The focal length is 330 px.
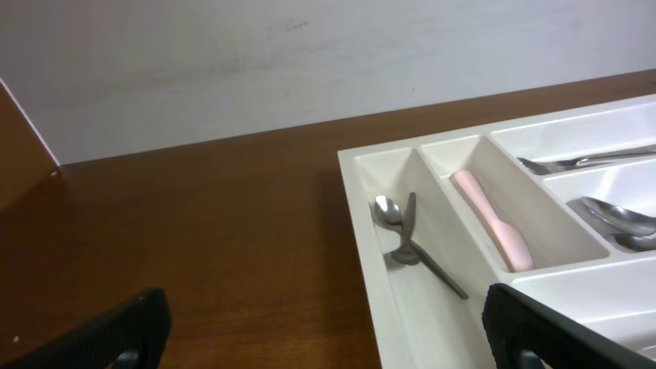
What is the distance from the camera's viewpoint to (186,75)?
56.8cm

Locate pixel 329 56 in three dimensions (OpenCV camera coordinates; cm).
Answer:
(0.0, -21.5, 55.6)

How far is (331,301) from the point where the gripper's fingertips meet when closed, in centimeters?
20.8

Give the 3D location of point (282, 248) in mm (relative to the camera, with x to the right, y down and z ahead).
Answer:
(-50, 67, 356)

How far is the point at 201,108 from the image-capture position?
23.58 inches

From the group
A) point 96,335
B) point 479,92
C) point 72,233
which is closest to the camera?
point 96,335

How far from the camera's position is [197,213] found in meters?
0.44

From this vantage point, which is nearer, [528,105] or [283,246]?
[283,246]

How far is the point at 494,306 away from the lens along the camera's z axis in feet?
0.30

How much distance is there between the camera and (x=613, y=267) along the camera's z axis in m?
0.22

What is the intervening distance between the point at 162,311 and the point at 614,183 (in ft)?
1.26

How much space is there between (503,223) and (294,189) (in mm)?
251

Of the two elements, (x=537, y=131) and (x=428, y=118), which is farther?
(x=428, y=118)

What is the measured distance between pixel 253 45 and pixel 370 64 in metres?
0.20

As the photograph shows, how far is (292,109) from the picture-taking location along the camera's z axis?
0.60 metres

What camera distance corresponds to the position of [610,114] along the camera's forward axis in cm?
38.6

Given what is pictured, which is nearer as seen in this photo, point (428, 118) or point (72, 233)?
point (72, 233)

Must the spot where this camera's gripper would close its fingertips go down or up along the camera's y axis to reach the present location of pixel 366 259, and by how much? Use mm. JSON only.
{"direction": "down", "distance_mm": 23}

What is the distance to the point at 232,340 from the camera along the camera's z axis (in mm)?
276

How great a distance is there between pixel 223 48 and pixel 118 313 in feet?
1.81

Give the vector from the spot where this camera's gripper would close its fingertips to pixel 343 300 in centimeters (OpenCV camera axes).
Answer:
(1.4, 6.7, 19.5)

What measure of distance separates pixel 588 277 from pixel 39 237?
619 mm

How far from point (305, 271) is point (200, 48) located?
42.5cm

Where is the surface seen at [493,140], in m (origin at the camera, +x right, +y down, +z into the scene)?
(0.184, -0.050, 0.370)

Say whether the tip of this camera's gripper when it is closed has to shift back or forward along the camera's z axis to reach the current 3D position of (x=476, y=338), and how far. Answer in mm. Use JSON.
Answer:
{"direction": "forward", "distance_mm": 147}

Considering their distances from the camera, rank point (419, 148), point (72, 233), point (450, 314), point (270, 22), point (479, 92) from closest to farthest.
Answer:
point (450, 314) → point (419, 148) → point (72, 233) → point (270, 22) → point (479, 92)

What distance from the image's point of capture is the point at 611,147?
0.40 m
